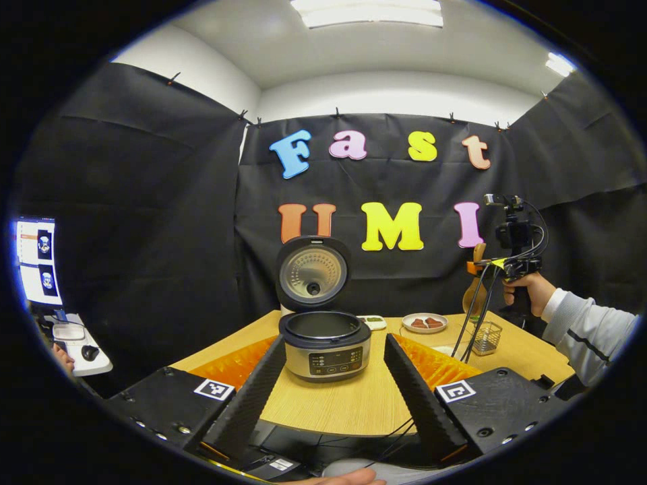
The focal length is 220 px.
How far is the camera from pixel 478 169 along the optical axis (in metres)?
1.025

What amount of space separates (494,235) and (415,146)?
0.791m

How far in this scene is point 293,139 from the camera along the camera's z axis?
1.229m

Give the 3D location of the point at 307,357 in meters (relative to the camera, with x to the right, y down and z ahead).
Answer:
(-0.040, 0.276, 0.397)

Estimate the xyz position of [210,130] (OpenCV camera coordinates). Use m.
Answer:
(-0.664, -0.723, 0.946)

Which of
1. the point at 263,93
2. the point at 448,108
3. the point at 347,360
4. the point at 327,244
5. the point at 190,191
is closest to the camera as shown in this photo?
the point at 347,360

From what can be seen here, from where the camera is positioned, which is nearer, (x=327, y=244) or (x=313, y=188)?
(x=327, y=244)

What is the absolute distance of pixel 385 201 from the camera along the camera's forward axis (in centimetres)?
118.3

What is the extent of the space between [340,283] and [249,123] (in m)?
1.369

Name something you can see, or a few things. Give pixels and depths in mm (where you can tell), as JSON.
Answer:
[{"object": "wooden table", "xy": [346, 403], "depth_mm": 333}, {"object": "rice cooker", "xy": [327, 343], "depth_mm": 411}, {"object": "wire chopstick holder", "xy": [487, 337]}, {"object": "small white tray", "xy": [373, 322]}, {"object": "wooden spoon", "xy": [474, 287]}, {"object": "plate", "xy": [424, 322], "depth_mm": 817}]

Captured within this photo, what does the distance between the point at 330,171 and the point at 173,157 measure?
0.895 meters

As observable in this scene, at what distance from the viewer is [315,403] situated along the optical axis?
1.111 ft

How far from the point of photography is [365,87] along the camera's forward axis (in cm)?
155.7

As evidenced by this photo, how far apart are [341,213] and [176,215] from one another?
88.3 centimetres

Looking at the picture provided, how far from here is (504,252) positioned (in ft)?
3.125

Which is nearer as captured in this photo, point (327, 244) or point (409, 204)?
point (327, 244)

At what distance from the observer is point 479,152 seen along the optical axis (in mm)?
1012

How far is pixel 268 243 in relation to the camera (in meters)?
1.206
